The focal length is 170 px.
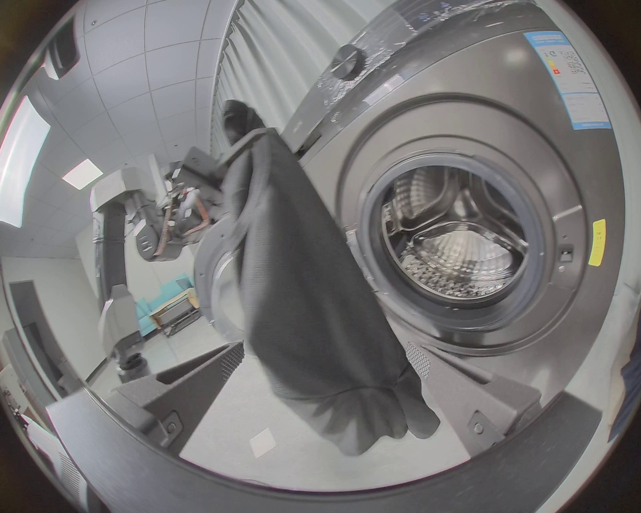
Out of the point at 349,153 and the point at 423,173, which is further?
the point at 423,173

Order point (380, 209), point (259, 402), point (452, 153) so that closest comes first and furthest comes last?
point (452, 153), point (380, 209), point (259, 402)

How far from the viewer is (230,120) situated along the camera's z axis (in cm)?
14.2

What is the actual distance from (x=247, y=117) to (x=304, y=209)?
129mm

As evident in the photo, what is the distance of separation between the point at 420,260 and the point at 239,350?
2.063ft

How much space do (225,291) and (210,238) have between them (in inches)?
5.39

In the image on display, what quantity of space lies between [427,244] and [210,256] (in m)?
0.66

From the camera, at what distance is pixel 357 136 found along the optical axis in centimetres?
24.6

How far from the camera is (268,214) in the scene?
4.92 inches

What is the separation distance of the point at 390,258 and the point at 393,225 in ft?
0.79

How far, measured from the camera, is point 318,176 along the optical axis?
1.227 ft

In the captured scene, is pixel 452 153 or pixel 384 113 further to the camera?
pixel 384 113

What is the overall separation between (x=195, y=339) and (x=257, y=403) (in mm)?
1429

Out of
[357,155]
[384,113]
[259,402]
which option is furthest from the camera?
[259,402]

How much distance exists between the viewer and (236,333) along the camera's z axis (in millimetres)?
437

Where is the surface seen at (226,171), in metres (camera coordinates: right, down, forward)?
(-0.099, -0.090, 0.159)

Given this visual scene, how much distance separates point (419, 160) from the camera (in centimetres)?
19.7

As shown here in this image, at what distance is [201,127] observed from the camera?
222.7 cm

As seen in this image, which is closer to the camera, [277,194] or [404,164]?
[277,194]

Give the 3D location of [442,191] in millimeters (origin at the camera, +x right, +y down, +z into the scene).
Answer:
(348, -185, 419)

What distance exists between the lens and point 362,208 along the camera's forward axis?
33.1 cm

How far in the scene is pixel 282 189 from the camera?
13.6cm

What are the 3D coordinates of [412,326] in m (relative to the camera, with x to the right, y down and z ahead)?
(0.224, 0.173, 0.377)
